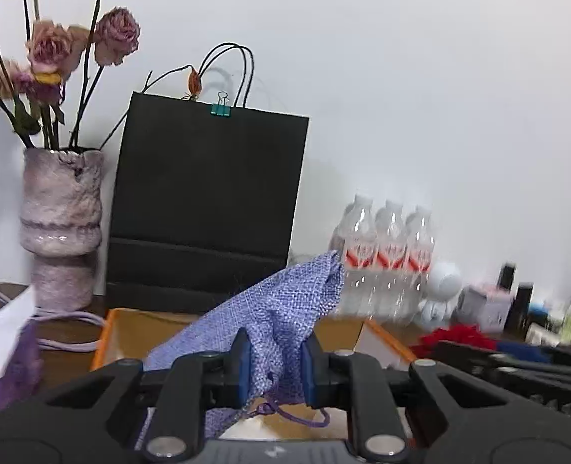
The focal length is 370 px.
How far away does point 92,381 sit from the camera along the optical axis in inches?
3.16

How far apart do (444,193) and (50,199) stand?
0.697m

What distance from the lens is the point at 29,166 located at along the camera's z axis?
426mm

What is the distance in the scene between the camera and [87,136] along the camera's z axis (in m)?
0.543

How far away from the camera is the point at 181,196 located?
498 millimetres

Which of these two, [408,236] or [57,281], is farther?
[408,236]

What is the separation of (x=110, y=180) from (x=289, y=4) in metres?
0.424

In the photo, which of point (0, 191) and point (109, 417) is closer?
point (109, 417)

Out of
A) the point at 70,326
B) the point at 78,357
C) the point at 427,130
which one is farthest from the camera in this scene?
the point at 427,130

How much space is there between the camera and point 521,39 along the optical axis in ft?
2.231

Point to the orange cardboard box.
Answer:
(113, 335)

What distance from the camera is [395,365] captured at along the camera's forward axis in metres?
0.415

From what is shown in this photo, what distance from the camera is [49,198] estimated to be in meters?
0.435

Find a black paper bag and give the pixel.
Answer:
(204, 205)

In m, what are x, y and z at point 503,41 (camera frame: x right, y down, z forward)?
(0.499, -0.440, 0.670)

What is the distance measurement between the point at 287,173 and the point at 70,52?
32.6cm

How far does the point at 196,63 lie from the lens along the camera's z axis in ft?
1.831

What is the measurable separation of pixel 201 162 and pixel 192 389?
451 mm

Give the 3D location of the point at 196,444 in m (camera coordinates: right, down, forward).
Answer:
(-0.016, 0.038, 0.059)

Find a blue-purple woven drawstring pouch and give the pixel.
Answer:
(279, 305)
